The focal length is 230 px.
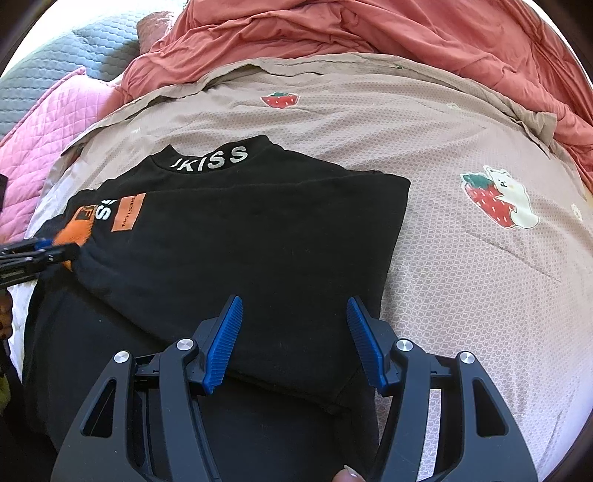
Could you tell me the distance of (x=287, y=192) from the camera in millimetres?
177

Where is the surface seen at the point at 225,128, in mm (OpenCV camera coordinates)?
(-91, -151, 262)

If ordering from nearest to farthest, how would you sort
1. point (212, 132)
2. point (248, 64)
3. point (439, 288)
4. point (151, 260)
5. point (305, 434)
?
point (305, 434) < point (439, 288) < point (151, 260) < point (212, 132) < point (248, 64)

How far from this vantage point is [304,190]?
17.6 cm

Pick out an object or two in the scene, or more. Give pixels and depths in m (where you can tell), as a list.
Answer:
- pink quilted cover [40,141]
- salmon-red duvet [370,33]
- beige bed sheet [463,259]: 0.134 m

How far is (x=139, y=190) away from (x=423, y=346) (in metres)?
0.30

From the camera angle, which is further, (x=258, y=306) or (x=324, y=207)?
(x=324, y=207)

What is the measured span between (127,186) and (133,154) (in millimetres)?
112

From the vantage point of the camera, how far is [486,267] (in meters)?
0.13

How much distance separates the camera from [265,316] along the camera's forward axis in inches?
5.10

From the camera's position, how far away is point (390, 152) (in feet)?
0.66

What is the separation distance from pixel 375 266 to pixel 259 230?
0.275 feet

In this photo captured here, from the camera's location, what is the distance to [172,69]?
0.35 meters

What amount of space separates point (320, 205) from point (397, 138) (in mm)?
134

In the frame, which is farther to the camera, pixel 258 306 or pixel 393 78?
pixel 393 78

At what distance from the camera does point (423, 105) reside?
0.25 metres

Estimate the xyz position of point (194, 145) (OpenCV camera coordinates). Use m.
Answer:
(-0.127, -0.126, 0.250)

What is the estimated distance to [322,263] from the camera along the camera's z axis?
0.14m
